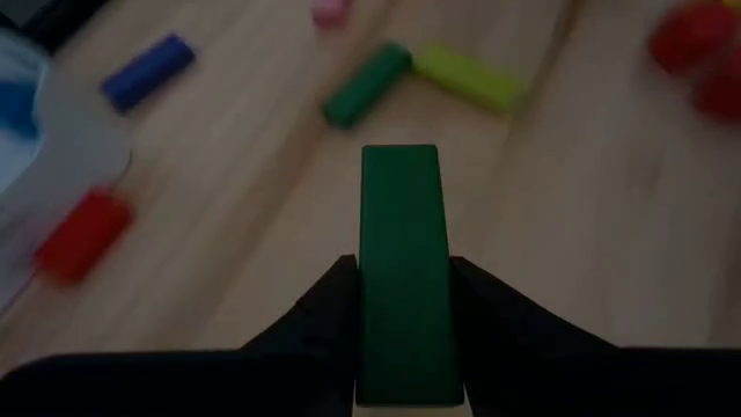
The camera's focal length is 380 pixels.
Is the red bar block near 78,243 wider than what fits between fingers that open to 0.05 m? Return JSON.

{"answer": false}

Does the yellow-green bar near 490,87 have a width above 0.04 m? Return JSON.

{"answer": false}

Is the yellow-green bar near 490,87 positioned on the right or on the left of the red bar block near 78,243, as seen in the image? Return JSON.

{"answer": "right"}

hey, quick one: if someone slid the yellow-green bar near 490,87 over to the long green bar near 410,377, would it be getting closer to the camera or farther from it? Return JSON.

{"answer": "closer"}

